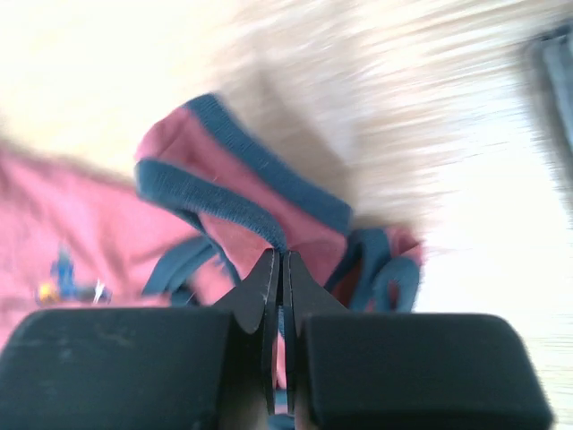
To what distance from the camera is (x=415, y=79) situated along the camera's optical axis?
7.11 inches

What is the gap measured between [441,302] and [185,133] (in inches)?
6.85

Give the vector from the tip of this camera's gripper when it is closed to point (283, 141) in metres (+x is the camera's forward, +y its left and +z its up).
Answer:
(0.064, 0.000, 0.063)

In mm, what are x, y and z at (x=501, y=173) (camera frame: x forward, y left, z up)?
(180, -111, 21)

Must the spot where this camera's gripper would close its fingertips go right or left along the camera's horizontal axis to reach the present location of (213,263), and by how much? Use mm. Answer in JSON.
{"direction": "left", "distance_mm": 51}

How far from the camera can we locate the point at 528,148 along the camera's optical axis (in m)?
0.174

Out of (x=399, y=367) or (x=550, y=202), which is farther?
(x=550, y=202)

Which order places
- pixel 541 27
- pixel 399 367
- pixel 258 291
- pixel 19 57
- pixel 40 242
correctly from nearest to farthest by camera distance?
1. pixel 399 367
2. pixel 258 291
3. pixel 541 27
4. pixel 19 57
5. pixel 40 242

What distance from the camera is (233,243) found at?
16.0 cm

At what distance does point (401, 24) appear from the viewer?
0.576 ft

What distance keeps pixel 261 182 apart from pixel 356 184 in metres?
0.062

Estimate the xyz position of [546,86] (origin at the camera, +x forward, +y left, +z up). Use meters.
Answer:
(0.163, -0.122, 0.060)

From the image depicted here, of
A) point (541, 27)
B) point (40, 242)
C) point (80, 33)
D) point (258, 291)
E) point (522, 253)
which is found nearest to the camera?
point (258, 291)

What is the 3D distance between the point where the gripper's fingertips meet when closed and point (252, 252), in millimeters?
16

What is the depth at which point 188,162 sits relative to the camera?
0.161m

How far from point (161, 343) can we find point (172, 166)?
129mm

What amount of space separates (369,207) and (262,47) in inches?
4.39

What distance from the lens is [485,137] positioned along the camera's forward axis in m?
0.178

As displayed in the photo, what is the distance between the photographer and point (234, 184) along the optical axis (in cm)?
16.6

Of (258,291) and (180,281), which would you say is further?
(180,281)

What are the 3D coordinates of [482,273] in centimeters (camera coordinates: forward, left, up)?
(19.9, -11.1, -3.4)

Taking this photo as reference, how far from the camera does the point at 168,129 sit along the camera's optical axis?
0.529ft

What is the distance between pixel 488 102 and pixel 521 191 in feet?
0.161

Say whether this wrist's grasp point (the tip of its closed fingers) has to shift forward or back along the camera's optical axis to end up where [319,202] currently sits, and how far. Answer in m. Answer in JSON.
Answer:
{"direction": "forward", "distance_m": 0.037}

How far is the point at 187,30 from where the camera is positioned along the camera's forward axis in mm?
212

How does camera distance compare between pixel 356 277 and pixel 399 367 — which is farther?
pixel 356 277

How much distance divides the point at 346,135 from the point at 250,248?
89 millimetres
